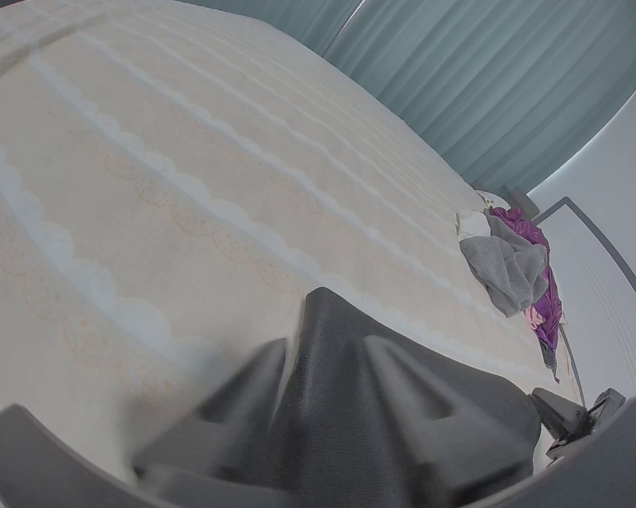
Operator: What depth would a depth sensor at the camera report for pixel (445, 328)? In inches, please.
Robot: 7.6
Operator: Depth reading at pixel (305, 172)? In inches, please.
Robot: 7.8
Operator: What's the distance from my viewpoint to pixel (192, 136)? In inches, please.
Robot: 5.6
